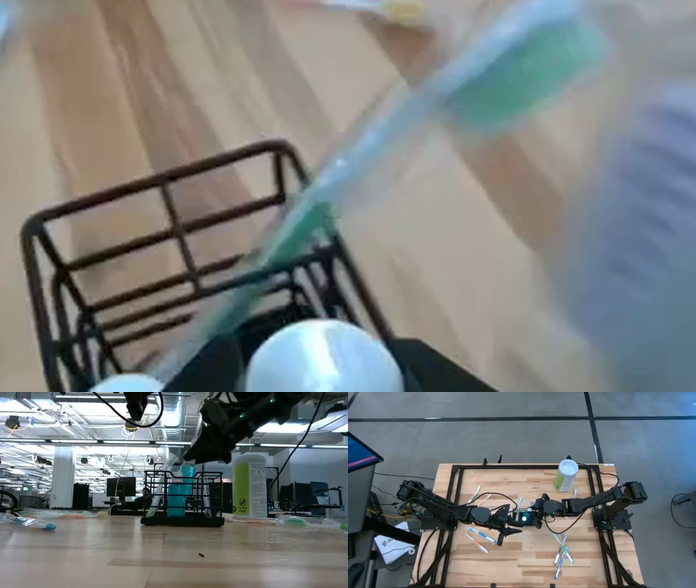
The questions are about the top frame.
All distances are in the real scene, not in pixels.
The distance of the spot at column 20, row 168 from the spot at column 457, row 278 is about 20.8 centimeters.
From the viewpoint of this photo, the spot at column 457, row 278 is 28.2 centimeters away.
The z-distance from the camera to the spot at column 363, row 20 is 39.0 centimeters.
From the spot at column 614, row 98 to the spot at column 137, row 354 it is 24.6 centimeters.
